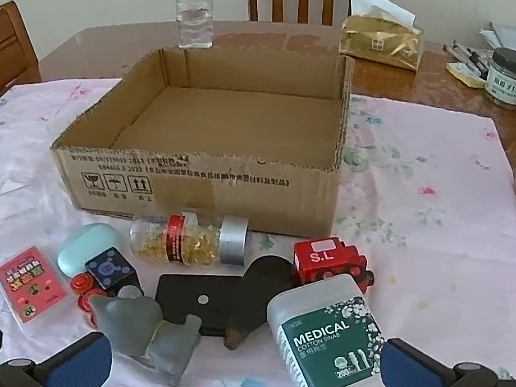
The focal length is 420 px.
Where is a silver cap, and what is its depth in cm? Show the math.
Position in the image: (233, 241)
Edge pixels: (230, 264), (235, 216)
Span in pixels = √((235 - 230)² + (264 - 216)²) = 48 px
True span ≈ 3.6 cm
Distance = focal length · true span / span in pixels = 420 · 3.6 / 48 = 31.5 cm
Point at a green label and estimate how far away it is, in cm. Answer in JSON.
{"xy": [326, 349], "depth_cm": 24.0}
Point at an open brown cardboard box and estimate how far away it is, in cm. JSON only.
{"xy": [205, 189], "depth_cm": 33.3}
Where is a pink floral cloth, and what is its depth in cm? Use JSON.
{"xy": [430, 217], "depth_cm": 36.7}
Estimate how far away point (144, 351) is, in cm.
25.7
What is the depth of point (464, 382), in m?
0.079
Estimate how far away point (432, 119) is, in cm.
48.3
